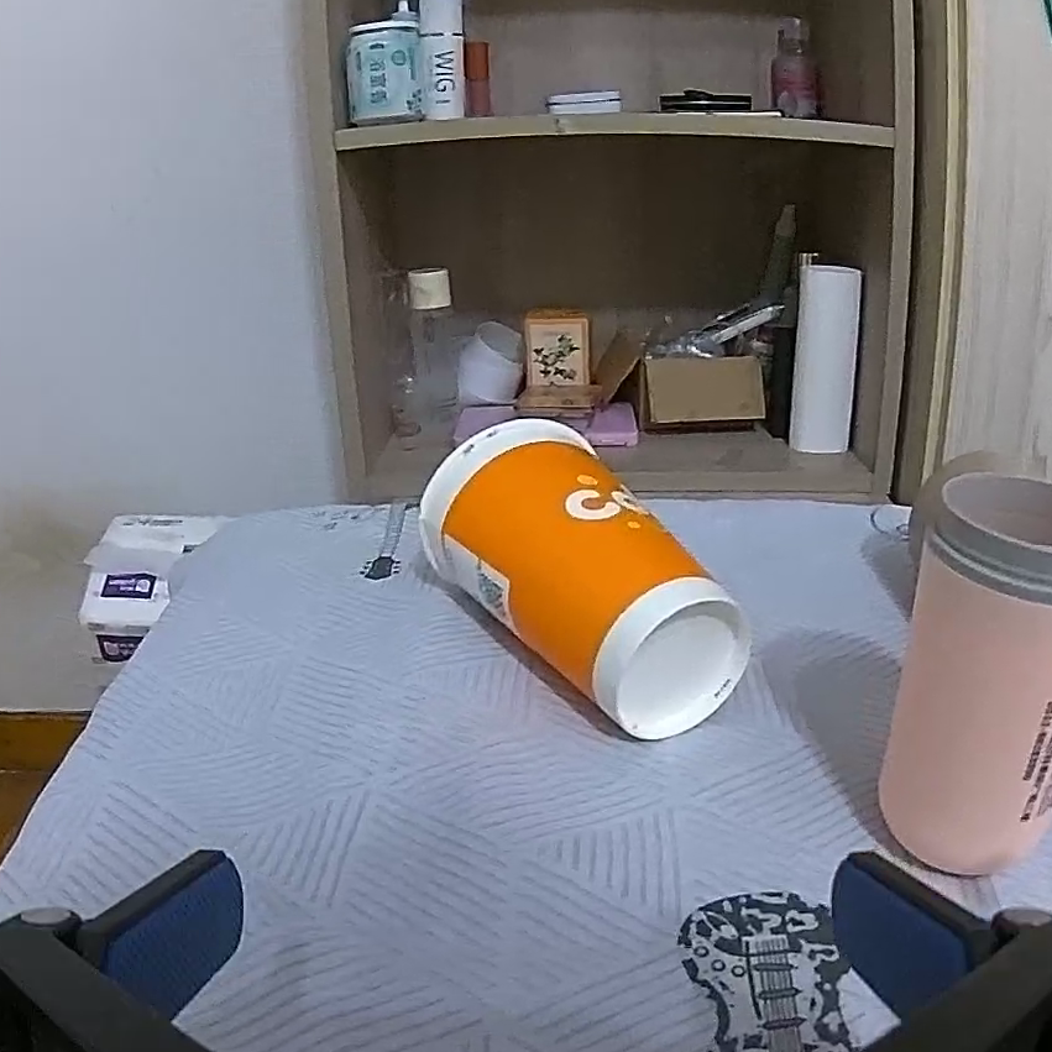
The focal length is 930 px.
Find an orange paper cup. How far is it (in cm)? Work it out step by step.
Pixel: (579, 586)
Edges: (523, 641), (652, 513)
Apparent size = √((652 - 523)² + (641 - 513)²) = 182 px
True size ≈ 6.9 cm
Distance from the camera = focal length · true size / apparent size = 930 · 6.9 / 182 = 35.3 cm
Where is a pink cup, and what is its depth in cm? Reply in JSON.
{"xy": [996, 673], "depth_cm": 22.1}
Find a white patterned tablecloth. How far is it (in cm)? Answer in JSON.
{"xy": [391, 820], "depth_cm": 30.0}
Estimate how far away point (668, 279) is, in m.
0.973
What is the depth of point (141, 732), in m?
0.343
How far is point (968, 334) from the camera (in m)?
0.659
